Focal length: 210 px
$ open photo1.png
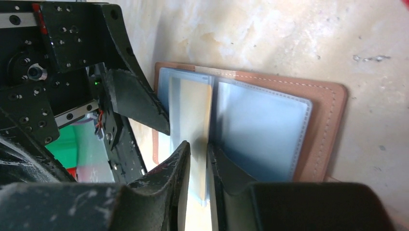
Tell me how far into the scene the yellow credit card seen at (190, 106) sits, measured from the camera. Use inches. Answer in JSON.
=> {"estimate_in": 6.2}
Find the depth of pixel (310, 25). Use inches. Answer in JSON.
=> {"estimate_in": 3.7}
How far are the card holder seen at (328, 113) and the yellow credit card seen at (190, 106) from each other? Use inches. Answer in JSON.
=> {"estimate_in": 3.7}
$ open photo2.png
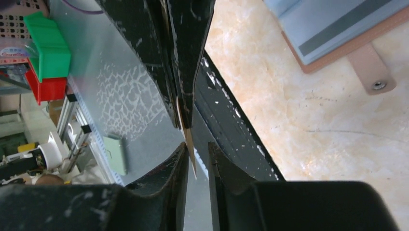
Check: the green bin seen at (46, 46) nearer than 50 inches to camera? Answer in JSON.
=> {"estimate": true}
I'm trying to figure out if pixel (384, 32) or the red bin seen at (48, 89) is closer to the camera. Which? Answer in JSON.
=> {"estimate": "pixel (384, 32)"}
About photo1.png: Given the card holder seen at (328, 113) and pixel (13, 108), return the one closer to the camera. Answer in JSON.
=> {"estimate": "card holder seen at (328, 113)"}
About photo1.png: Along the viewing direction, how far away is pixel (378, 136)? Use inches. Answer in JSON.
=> {"estimate_in": 3.1}
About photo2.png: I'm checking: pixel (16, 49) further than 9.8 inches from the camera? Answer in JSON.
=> {"estimate": true}
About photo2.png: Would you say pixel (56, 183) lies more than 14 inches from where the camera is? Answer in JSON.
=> {"estimate": true}
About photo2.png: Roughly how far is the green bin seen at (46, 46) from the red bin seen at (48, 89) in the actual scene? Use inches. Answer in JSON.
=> {"estimate_in": 6.3}
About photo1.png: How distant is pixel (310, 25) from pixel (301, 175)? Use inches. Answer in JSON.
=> {"estimate_in": 2.8}
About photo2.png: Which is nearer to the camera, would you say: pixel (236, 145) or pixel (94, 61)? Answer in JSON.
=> {"estimate": "pixel (236, 145)"}
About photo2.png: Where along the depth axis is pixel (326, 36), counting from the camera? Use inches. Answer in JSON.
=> {"estimate_in": 8.3}
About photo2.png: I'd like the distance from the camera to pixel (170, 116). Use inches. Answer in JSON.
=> {"estimate_in": 4.9}
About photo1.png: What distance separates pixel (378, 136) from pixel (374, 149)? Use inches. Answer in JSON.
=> {"estimate_in": 0.2}
